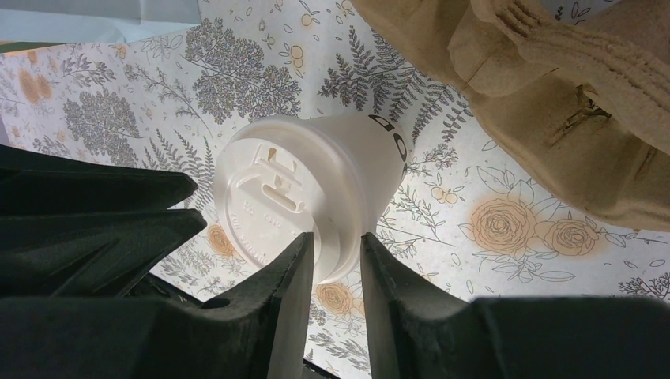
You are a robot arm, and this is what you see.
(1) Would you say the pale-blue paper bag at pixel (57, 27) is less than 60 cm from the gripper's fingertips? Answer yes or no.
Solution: yes
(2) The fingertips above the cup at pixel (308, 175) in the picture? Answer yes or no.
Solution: No.
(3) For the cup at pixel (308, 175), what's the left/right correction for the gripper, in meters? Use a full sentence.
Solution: The lateral shift required before the jaws line up with the cup at pixel (308, 175) is 0.011 m to the left.
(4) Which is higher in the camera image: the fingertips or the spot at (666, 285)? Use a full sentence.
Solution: The fingertips are higher in the camera image.
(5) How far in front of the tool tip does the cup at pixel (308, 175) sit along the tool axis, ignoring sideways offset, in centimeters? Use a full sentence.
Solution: The approach depth from the fingertips to the cup at pixel (308, 175) is about 1.4 cm.
